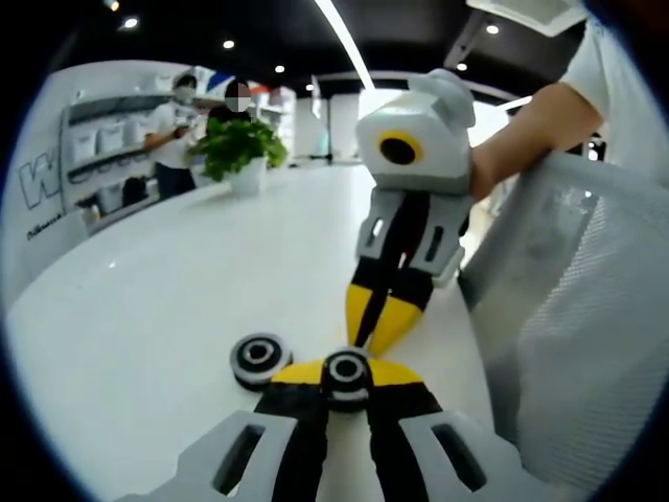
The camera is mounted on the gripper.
1. please estimate depth for the spot at pixel (390, 304)
Answer in inches. Just the number.
5.3
2. please estimate depth for the spot at pixel (266, 113)
Answer in inches. Just the number.
125.8
3. I'm wondering how far the spot at pixel (507, 114) is from the spot at pixel (266, 113). Answer in inches. Just the number.
208.9
